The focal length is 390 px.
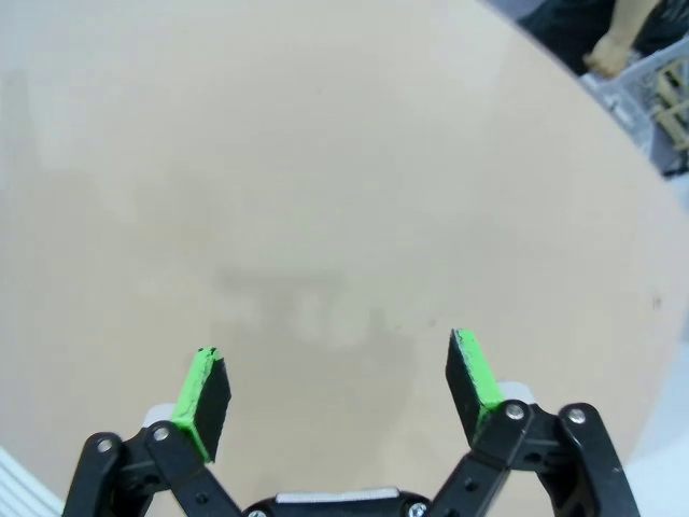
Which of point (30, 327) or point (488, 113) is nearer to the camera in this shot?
point (30, 327)

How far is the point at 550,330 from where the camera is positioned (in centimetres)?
32.5

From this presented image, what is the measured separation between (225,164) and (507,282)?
10.03 inches

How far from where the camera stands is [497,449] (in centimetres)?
7.6

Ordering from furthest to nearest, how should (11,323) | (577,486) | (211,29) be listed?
1. (211,29)
2. (11,323)
3. (577,486)

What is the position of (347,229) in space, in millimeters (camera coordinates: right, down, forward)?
(2, -28, 296)

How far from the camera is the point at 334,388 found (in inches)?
10.99

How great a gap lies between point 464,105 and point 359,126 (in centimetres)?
11.1

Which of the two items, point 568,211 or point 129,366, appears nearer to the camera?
point 129,366

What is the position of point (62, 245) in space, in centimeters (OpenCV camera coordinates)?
(-22.1, -1.7, 24.9)

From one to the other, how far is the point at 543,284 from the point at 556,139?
0.160 metres

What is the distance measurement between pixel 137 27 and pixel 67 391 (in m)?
0.327

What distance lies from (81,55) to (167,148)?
0.502 ft

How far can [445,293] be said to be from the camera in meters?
0.307

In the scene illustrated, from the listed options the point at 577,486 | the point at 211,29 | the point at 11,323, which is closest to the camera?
the point at 577,486

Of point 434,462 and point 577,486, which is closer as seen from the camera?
point 577,486

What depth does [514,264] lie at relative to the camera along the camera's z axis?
325mm

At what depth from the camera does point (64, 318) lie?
0.242 m

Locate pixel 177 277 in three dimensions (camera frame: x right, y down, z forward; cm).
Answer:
(-12.2, 0.8, 26.6)

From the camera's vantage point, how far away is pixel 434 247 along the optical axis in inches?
12.20

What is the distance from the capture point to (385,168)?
0.310m

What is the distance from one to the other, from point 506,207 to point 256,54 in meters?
0.261

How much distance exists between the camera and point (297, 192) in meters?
0.292
